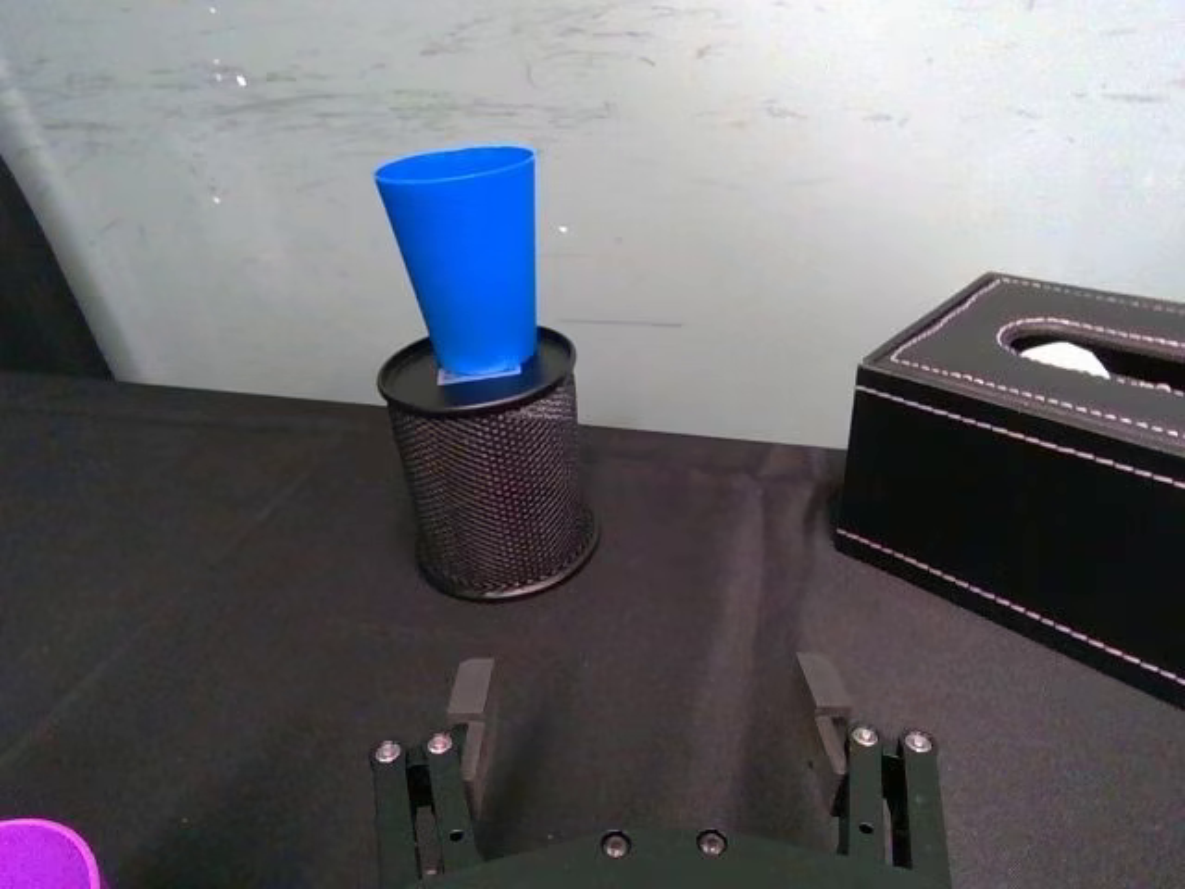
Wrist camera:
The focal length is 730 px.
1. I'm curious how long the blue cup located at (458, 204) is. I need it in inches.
~3.7 in
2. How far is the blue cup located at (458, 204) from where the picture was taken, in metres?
~0.261 m
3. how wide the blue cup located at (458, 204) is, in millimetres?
~50 mm
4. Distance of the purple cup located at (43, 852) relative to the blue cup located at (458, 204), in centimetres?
~21.8 cm
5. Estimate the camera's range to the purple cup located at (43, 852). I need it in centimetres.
~16.7 cm
